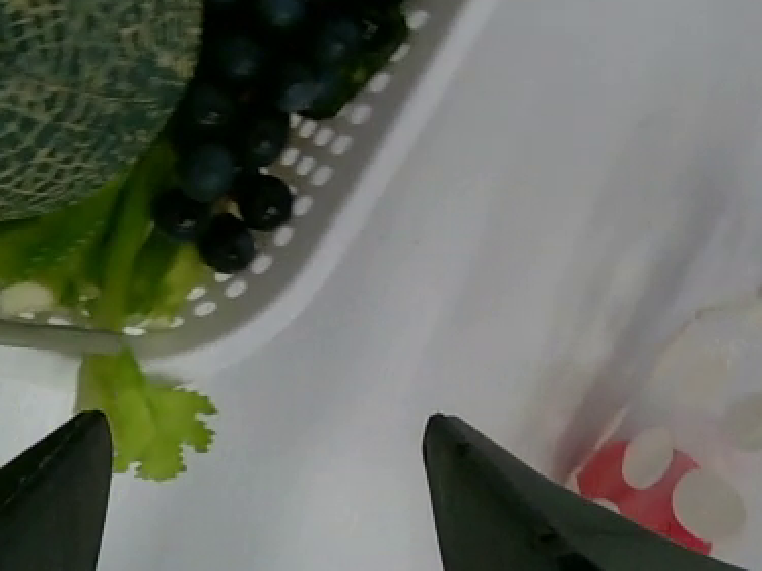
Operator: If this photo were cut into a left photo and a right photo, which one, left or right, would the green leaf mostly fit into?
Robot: left
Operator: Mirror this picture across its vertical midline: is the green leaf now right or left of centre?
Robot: right
